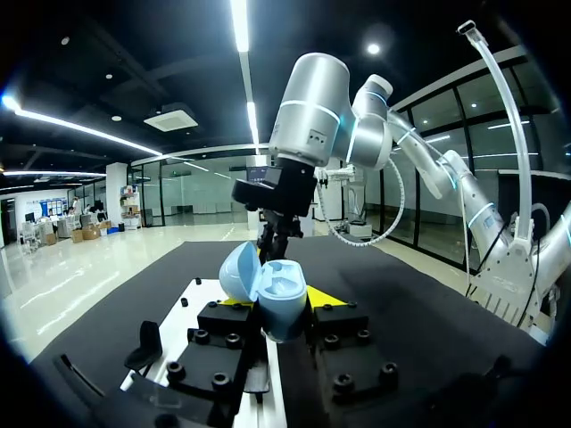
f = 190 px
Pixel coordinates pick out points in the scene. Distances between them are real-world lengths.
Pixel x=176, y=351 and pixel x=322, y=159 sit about 1.0 feet from each other.
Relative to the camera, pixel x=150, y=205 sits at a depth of 15.3 feet.
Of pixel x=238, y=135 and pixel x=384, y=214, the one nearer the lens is pixel x=384, y=214.
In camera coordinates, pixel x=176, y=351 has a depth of 0.5 feet.
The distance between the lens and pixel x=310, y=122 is 0.7 feet.
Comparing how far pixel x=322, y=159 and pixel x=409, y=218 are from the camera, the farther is pixel x=409, y=218.
